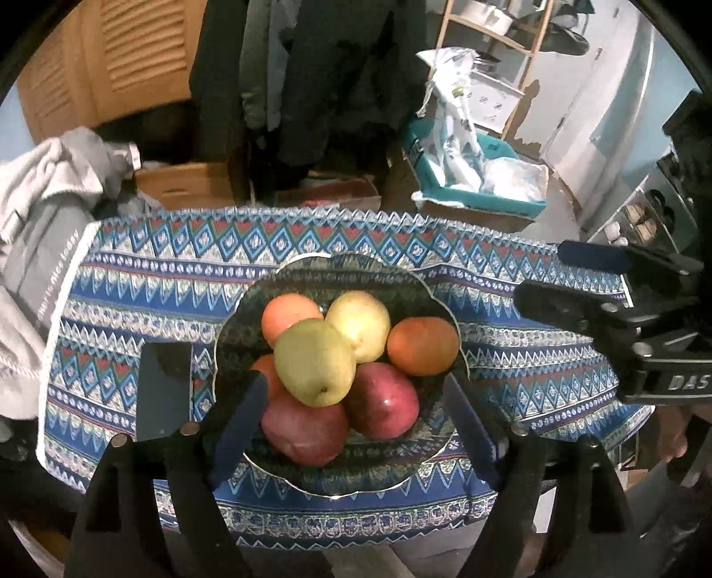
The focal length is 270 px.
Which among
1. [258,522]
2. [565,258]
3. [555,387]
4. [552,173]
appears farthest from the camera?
[552,173]

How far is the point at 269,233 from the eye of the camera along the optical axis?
1.097ft

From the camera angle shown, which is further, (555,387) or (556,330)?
(556,330)

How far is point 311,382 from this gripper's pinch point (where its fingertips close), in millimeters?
57

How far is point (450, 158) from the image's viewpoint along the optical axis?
516 mm

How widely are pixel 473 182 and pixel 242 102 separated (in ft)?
1.701

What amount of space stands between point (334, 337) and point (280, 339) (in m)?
0.042

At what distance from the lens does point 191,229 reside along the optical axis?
0.315m

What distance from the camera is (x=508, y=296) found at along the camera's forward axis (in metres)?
0.365

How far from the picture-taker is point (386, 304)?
0.998 feet

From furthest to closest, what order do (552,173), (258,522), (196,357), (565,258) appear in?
(552,173)
(196,357)
(258,522)
(565,258)

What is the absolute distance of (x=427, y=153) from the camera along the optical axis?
0.554 meters

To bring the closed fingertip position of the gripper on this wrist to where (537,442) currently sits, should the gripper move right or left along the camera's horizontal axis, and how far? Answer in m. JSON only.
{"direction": "right", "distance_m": 0.059}

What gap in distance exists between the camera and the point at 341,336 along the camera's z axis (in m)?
0.202

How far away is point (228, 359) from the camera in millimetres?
240

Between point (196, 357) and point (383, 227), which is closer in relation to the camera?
point (196, 357)

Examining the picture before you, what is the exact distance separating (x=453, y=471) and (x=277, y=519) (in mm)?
186

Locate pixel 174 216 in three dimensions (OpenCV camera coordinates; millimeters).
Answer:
(-257, -119, 316)

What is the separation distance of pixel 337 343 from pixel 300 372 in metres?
0.034

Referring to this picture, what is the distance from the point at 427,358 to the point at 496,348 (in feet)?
0.471

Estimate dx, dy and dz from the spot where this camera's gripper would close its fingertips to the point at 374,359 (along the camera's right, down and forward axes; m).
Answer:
(0.020, 0.021, 0.122)

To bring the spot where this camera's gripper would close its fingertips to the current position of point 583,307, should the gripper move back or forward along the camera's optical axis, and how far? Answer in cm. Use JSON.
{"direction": "back", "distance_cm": 5.1}

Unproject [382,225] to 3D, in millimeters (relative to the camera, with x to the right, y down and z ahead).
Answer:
(40, -104, 369)

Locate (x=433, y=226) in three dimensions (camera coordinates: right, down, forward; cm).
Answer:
(11.1, -10.3, 36.5)

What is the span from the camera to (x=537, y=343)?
34.2 cm

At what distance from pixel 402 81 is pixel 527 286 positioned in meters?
0.525

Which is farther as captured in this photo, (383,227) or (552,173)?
(552,173)
